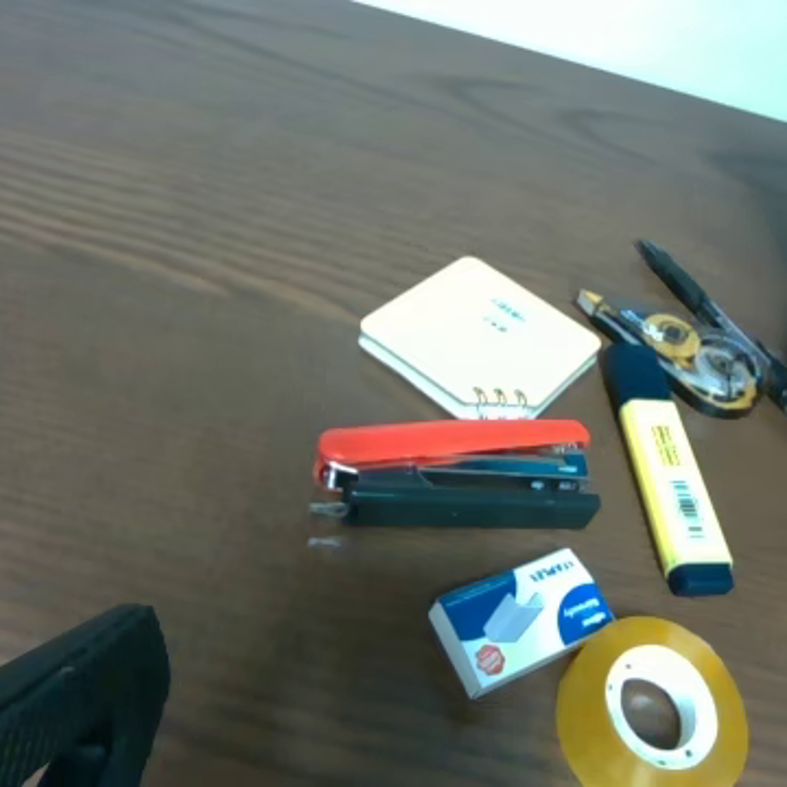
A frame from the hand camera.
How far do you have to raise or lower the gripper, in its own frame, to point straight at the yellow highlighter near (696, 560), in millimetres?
down: 92
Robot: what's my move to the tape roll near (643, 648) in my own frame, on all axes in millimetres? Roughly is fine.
right: 50, down: 96 and forward: 93
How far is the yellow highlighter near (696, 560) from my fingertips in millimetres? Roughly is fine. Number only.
177
